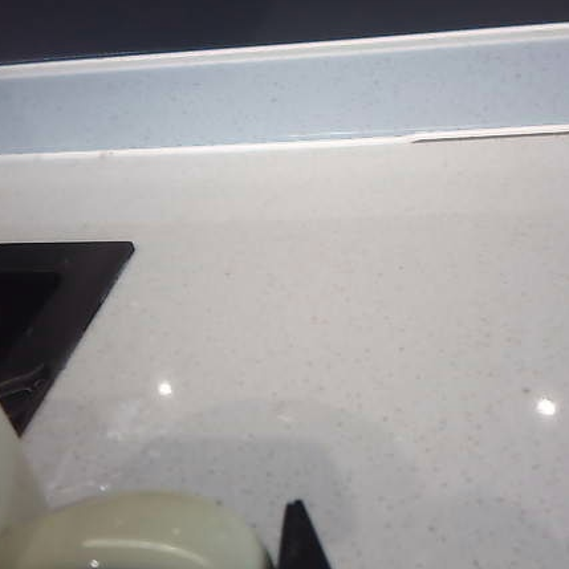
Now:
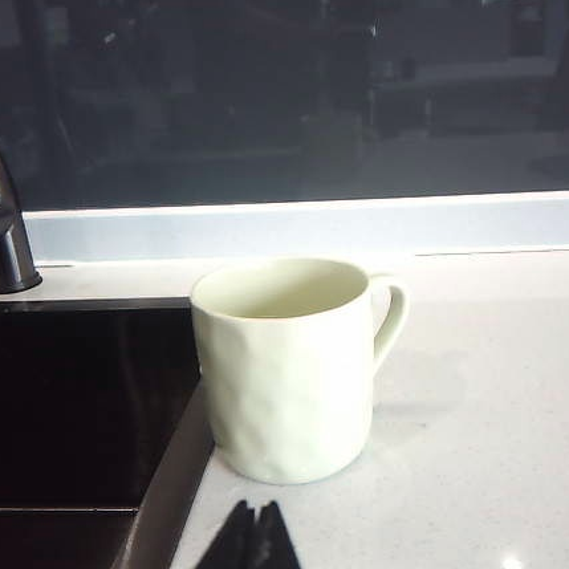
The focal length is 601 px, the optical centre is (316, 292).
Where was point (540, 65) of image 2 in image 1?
out of view
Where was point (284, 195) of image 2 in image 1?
[188, 37]
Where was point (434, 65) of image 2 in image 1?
out of view
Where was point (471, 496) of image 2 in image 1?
out of view
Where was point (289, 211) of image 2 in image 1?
[195, 69]
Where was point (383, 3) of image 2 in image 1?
out of view
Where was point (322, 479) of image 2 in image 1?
out of view
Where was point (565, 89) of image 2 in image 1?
out of view
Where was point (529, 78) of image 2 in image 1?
out of view
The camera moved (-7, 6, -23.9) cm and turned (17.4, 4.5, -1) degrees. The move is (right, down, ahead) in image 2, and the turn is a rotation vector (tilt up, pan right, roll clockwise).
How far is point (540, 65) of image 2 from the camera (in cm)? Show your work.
In image 1: out of view, so can't triangulate
Estimated depth: about 56.0 cm
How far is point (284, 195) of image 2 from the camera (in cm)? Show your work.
In image 1: (188, 37)
Lens distortion: small
Corrected for the turn = (188, 37) rotated by (-17.4, -4.5, 1) degrees = (152, 228)
Parallax in x = 152 - 284 = -132 px
Pixels from centre = 152 - 316 = -164 px
Depth = (focal length * move right - pixels from centre * move ahead) / parallax = (601 * (-7) - (-164) * (-23.9)) / (-132) = (-4207 - 3919.6) / (-132) = -8126.6 / (-132) = 61.6 cm
